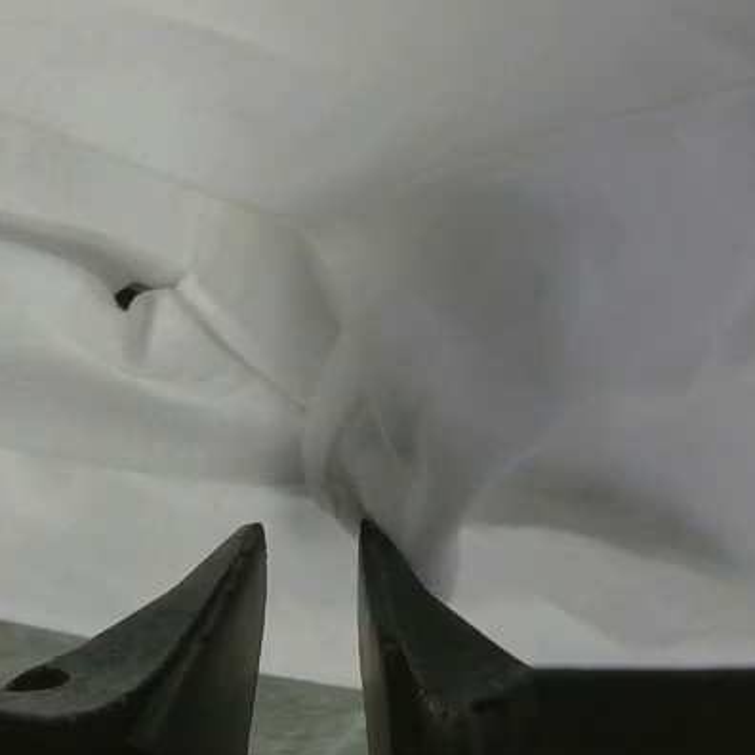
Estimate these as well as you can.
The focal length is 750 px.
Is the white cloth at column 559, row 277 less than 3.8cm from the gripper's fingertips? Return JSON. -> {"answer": false}
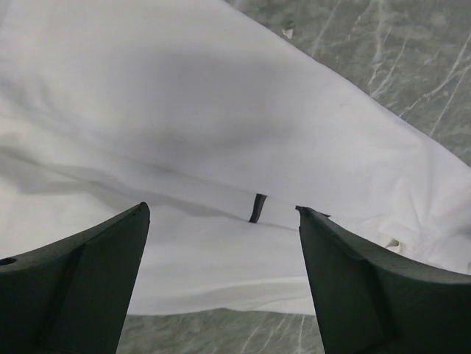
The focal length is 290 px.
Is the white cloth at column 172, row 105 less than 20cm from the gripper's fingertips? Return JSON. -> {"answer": true}
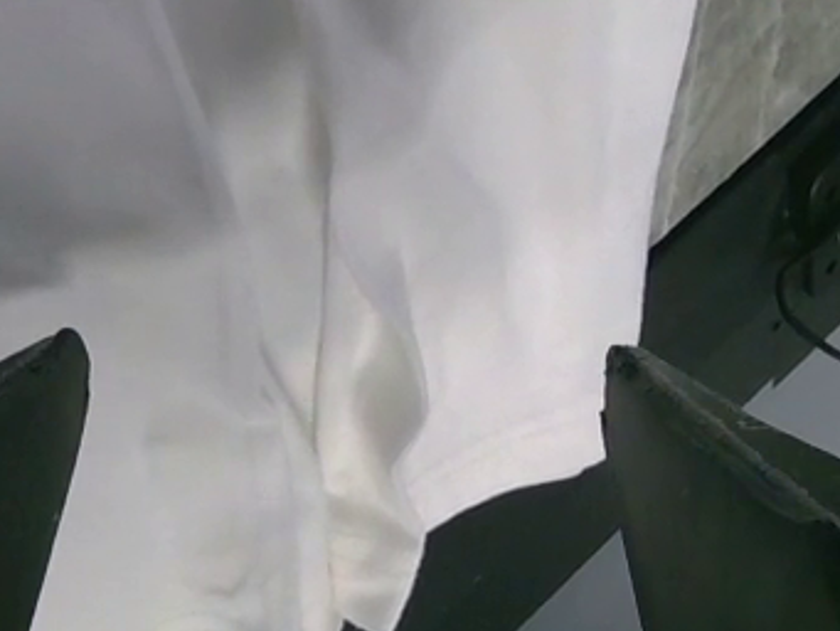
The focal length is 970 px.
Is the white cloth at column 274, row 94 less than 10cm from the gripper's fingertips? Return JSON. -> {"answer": true}
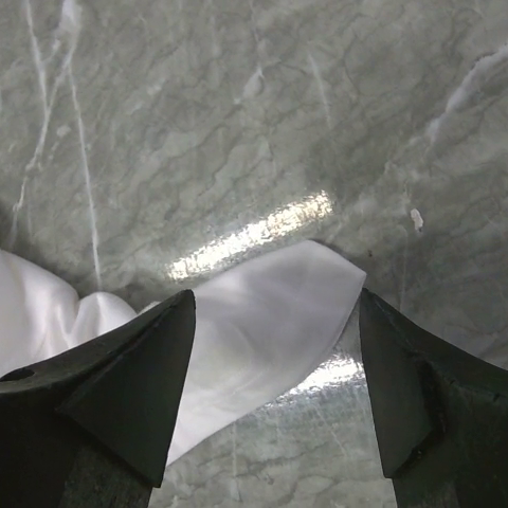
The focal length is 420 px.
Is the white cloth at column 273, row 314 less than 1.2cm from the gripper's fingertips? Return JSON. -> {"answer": false}
